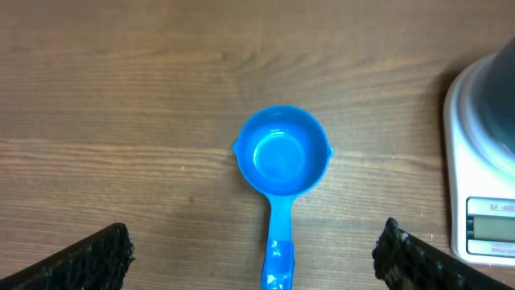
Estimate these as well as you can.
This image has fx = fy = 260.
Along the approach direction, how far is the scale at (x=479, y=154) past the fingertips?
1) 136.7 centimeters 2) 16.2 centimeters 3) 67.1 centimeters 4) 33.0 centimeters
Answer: 2
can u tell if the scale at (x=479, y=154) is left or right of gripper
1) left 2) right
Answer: 2
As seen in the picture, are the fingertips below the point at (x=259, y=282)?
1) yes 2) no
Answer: 2
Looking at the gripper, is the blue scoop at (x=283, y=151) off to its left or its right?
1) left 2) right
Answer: 2
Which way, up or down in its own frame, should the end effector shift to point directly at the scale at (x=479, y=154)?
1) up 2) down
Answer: 2
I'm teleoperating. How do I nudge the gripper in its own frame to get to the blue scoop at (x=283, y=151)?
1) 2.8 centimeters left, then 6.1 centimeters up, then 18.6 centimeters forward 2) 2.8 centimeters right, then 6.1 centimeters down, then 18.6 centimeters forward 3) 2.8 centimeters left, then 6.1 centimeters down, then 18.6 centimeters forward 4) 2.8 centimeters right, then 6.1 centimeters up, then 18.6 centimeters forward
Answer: 2
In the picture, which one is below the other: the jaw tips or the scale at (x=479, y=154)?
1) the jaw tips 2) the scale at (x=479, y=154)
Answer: 1
